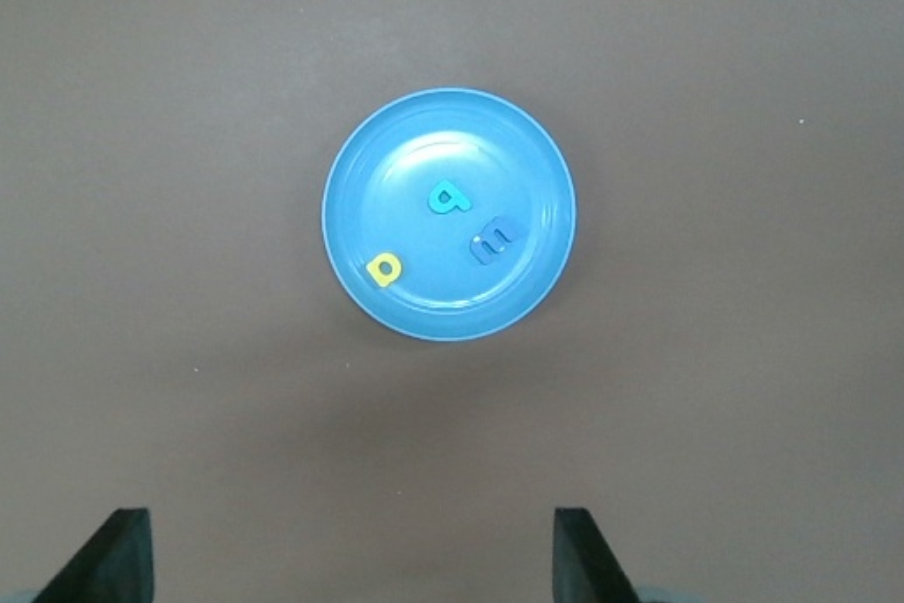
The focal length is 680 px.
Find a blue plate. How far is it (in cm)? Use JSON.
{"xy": [449, 204], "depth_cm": 54.5}
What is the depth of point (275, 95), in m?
0.54
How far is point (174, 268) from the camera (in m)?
0.55
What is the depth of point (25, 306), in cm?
55.4
